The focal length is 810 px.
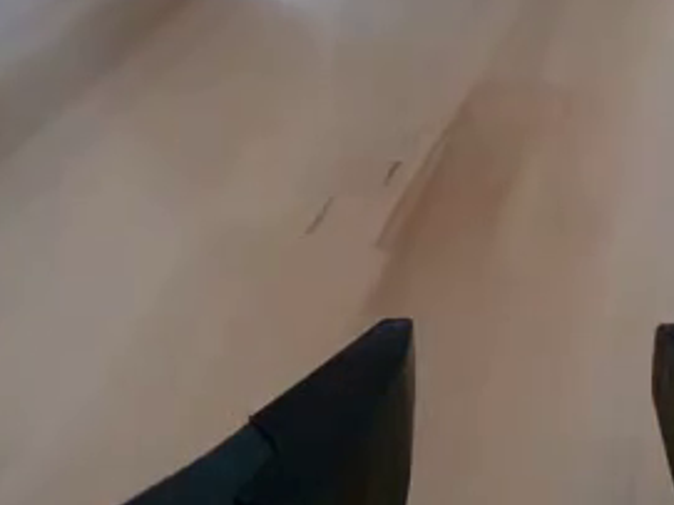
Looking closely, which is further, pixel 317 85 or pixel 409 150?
pixel 317 85

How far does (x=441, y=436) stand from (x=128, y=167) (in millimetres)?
117

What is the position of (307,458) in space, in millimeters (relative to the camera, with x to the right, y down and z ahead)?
(-2, 17, 69)

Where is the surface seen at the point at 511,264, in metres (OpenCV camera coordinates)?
(0.039, 0.003, 0.174)

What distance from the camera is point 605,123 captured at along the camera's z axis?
20.6 centimetres

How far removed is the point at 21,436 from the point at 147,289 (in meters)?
0.039

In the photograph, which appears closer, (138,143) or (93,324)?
(93,324)

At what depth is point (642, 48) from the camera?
23.0 cm

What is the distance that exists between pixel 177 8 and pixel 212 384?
0.543 ft

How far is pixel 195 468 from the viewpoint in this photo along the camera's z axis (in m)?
0.069

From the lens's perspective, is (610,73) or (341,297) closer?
(341,297)

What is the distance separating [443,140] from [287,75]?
5.9cm

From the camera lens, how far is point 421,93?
22.7cm

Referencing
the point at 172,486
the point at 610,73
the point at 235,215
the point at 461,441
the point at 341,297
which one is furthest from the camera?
the point at 610,73

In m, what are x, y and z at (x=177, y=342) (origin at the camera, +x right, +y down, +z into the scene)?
(-0.032, 0.018, 0.173)

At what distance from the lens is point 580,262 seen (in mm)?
171

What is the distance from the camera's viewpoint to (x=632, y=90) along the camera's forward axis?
0.703 ft

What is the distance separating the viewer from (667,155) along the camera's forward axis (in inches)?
7.59

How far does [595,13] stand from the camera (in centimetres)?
24.8

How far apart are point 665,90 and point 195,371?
0.145 metres

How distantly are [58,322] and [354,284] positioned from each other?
0.207ft

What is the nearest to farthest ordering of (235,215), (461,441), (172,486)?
(172,486) < (461,441) < (235,215)

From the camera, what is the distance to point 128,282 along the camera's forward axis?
0.188 metres
